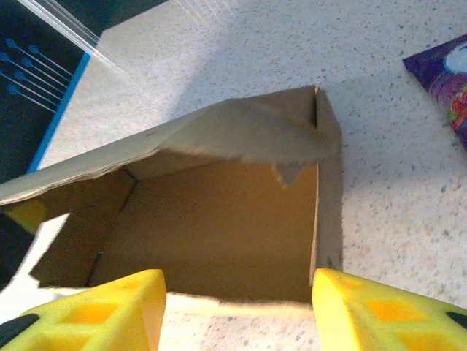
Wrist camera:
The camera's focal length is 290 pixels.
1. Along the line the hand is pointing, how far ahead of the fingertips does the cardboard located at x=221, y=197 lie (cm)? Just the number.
18.3
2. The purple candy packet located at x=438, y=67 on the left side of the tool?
no
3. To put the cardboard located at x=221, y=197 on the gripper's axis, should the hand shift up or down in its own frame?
down
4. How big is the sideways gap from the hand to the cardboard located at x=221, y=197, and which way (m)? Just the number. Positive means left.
+0.016
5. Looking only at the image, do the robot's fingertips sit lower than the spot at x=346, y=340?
no
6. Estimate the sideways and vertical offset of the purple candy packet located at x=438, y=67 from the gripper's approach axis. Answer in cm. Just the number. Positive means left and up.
[-15.5, +5.2]
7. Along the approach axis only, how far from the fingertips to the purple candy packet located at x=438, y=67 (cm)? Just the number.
16.5
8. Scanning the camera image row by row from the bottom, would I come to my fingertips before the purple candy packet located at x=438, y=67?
yes
